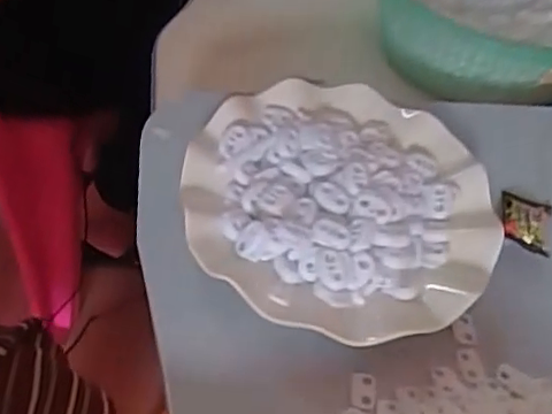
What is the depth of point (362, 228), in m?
0.378
